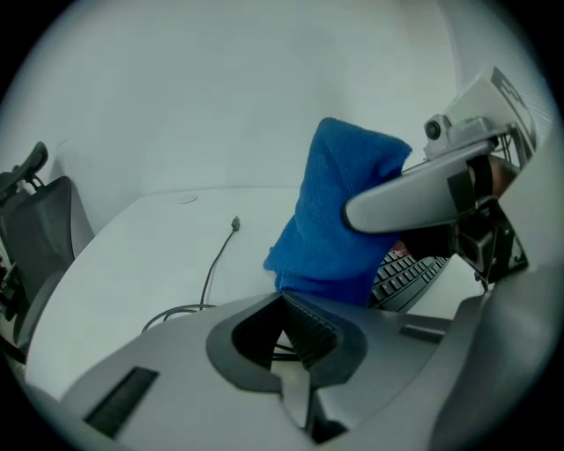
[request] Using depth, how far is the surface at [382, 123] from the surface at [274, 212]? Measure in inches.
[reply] approx 27 inches
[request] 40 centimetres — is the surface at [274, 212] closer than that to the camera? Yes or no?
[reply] Yes.
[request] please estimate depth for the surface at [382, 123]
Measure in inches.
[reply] It's roughly 17 inches from the lens.
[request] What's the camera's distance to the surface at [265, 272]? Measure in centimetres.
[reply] 16 centimetres.
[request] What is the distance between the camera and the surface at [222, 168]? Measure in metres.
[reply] Close to 0.38 metres.
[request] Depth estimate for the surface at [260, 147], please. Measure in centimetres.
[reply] I'd estimate 38 centimetres.
